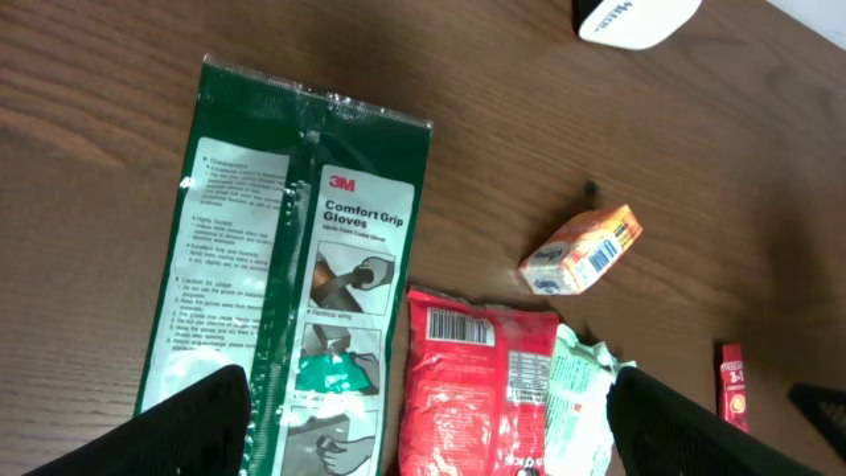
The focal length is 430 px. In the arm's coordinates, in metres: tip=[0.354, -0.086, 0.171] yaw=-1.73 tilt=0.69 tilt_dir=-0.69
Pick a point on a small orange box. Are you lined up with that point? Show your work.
Small orange box: pixel (588, 243)
Going straight down, the gripper lands at: (311, 331)
Error right in the picture ≈ 0.168 m
Error up in the picture ≈ 0.055 m
Picture right, in the arm's axes = (cos(yaw), sin(yaw)) = (cos(-1.73), sin(-1.73)) = (-0.159, -0.987)
Picture up, in the arm's axes = (-sin(yaw), cos(yaw)) = (0.987, -0.159)
Move = error right · picture right + error up · picture up = 0.168 · (-0.159, -0.987) + 0.055 · (0.987, -0.159) = (0.028, -0.175) m
Goal = tip + move = (0.354, -0.086) + (0.028, -0.175) = (0.382, -0.261) m
Length of the move = √(0.028² + (-0.175)²) = 0.177 m
Lined up (within 0.02 m)? 0.177 ≥ 0.02, so no
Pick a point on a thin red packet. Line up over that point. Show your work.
Thin red packet: pixel (732, 390)
Going straight down, the gripper lands at: (311, 331)
Error right in the picture ≈ 0.372 m
Error up in the picture ≈ -0.062 m
Picture right, in the arm's axes = (cos(yaw), sin(yaw)) = (cos(-1.73), sin(-1.73)) = (-0.159, -0.987)
Picture up, in the arm's axes = (-sin(yaw), cos(yaw)) = (0.987, -0.159)
Move = error right · picture right + error up · picture up = 0.372 · (-0.159, -0.987) + (-0.062) · (0.987, -0.159) = (-0.120, -0.357) m
Goal = tip + move = (0.354, -0.086) + (-0.120, -0.357) = (0.234, -0.443) m
Length of the move = √((-0.120)² + (-0.357)²) = 0.377 m
Already lined up (within 0.02 m)? 0.377 ≥ 0.02, so no
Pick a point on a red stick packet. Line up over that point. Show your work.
Red stick packet: pixel (477, 378)
Going straight down, the gripper lands at: (311, 331)
Error right in the picture ≈ 0.098 m
Error up in the picture ≈ -0.030 m
Picture right, in the arm's axes = (cos(yaw), sin(yaw)) = (cos(-1.73), sin(-1.73)) = (-0.159, -0.987)
Picture up, in the arm's axes = (-sin(yaw), cos(yaw)) = (0.987, -0.159)
Move = error right · picture right + error up · picture up = 0.098 · (-0.159, -0.987) + (-0.030) · (0.987, -0.159) = (-0.045, -0.092) m
Goal = tip + move = (0.354, -0.086) + (-0.045, -0.092) = (0.309, -0.178) m
Length of the move = √((-0.045)² + (-0.092)²) = 0.102 m
Already lined up (within 0.02 m)? 0.102 ≥ 0.02, so no
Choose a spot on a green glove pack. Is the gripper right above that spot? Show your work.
Green glove pack: pixel (304, 169)
Going straight down, the gripper lands at: (311, 331)
Error right in the picture ≈ -0.008 m
Error up in the picture ≈ 0.094 m
Picture right, in the arm's axes = (cos(yaw), sin(yaw)) = (cos(-1.73), sin(-1.73)) = (-0.159, -0.987)
Picture up, in the arm's axes = (-sin(yaw), cos(yaw)) = (0.987, -0.159)
Move = error right · picture right + error up · picture up = -0.008 · (-0.159, -0.987) + 0.094 · (0.987, -0.159) = (0.094, -0.007) m
Goal = tip + move = (0.354, -0.086) + (0.094, -0.007) = (0.448, -0.093) m
Length of the move = √(0.094² + (-0.007)²) = 0.094 m
Lined up (within 0.02 m)? 0.094 ≥ 0.02, so no
